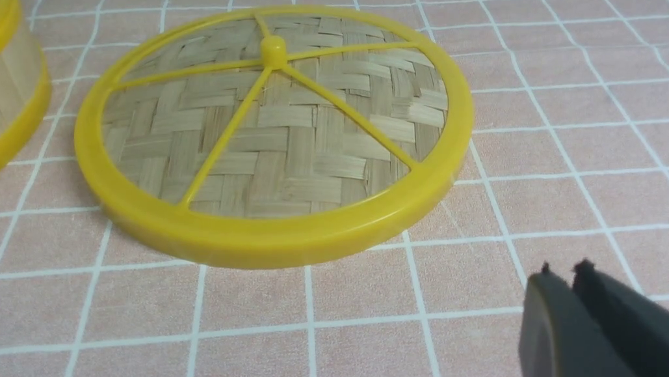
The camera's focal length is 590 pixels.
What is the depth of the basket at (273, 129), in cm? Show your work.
Actual span ≈ 21.0 cm
Opposite edges: (78, 163), (472, 111)
Apparent span = √((472 − 78)² + (163 − 111)²) = 397 px
Depth = focal length × actual span / apparent span = 590 × 21.0 / 397 = 31.2 cm
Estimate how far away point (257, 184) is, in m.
0.280
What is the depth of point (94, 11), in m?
0.451
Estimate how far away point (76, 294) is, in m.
0.264
